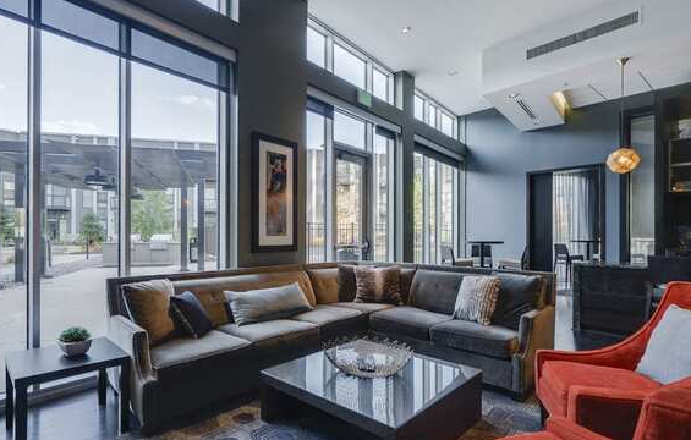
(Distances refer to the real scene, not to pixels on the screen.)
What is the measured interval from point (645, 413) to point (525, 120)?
7.52 m

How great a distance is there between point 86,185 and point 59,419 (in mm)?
1698

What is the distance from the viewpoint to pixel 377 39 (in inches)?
218

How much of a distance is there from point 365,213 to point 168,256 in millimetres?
3218

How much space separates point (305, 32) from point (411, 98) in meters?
2.69

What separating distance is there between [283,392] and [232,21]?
11.4 feet

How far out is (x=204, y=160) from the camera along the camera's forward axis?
12.6 ft

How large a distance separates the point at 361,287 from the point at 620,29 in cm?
406

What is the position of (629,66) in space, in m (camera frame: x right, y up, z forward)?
(3.38, 1.83, 4.90)

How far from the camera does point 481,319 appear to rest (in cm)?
336

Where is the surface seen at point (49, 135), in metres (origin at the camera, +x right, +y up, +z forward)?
(-2.18, 0.62, 2.77)

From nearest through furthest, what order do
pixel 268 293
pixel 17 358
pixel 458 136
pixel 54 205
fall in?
1. pixel 17 358
2. pixel 54 205
3. pixel 268 293
4. pixel 458 136

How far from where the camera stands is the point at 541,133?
803 cm

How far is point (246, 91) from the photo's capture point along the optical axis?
401cm

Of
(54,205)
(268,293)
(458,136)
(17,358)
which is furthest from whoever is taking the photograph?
(458,136)

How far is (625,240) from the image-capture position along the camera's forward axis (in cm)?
670

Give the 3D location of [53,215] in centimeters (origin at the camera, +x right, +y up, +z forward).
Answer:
(-218, 3, 279)

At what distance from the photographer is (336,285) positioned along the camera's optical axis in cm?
439

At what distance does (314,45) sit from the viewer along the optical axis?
204 inches

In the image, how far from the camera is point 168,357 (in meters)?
2.38

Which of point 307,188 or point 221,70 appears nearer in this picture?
point 221,70

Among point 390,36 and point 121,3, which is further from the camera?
point 390,36
